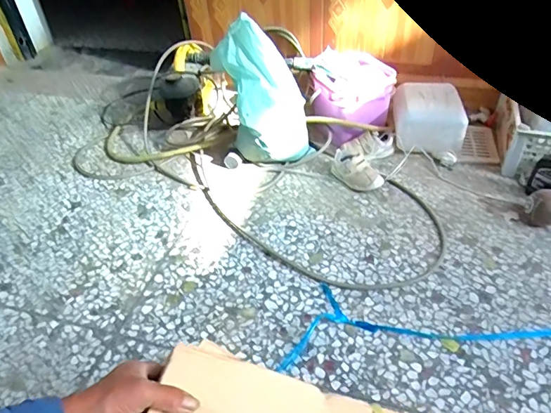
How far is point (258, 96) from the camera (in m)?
1.061
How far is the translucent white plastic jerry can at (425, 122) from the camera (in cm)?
123.0
